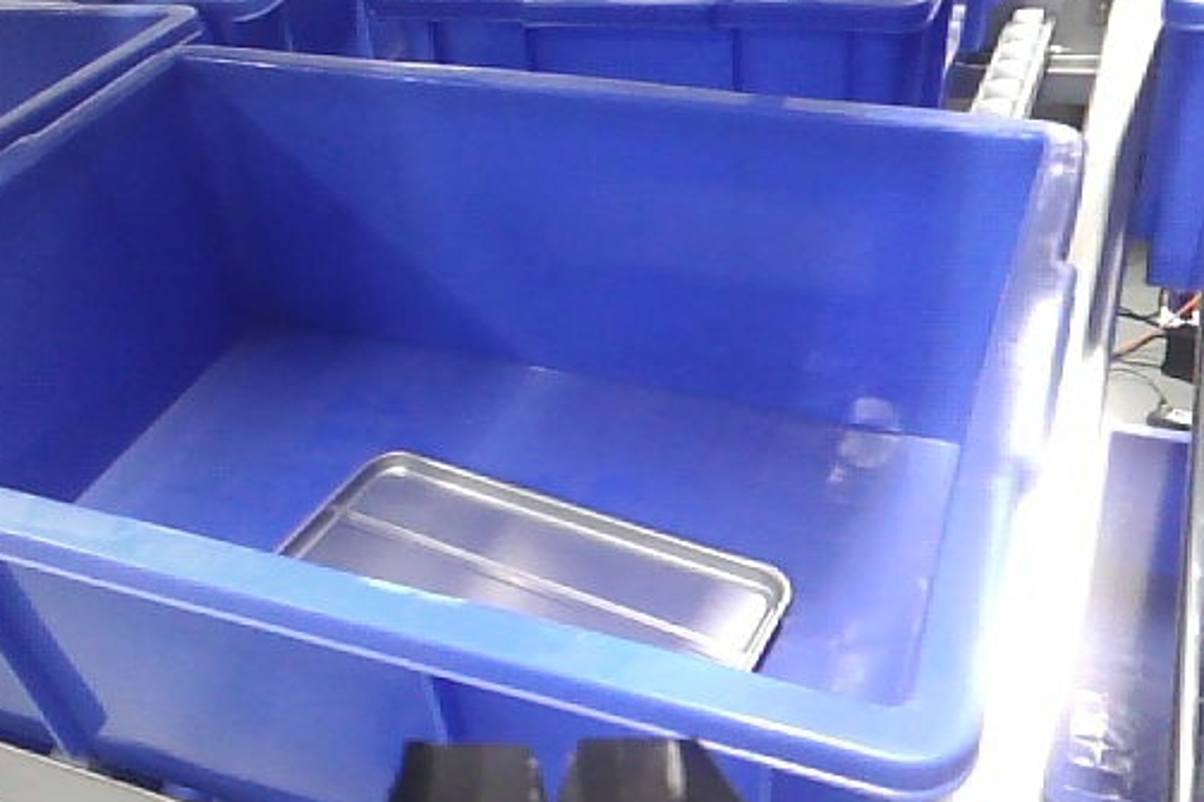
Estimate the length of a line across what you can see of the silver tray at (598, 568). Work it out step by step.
Real size ≈ 23.6 cm
Endpoints: (331, 500), (781, 616)
Size in the image = √((781 - 331)² + (616 - 500)²) = 465 px
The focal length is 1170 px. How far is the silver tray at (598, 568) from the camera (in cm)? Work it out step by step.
Depth = focal length × real size / size in the image = 1170 × 23.6 / 465 = 59.4 cm
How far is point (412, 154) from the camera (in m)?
0.620
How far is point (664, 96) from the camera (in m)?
0.542
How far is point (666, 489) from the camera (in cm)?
59.1
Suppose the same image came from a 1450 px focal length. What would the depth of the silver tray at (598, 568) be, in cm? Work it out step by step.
Depth = focal length × real size / size in the image = 1450 × 23.6 / 465 = 73.6 cm
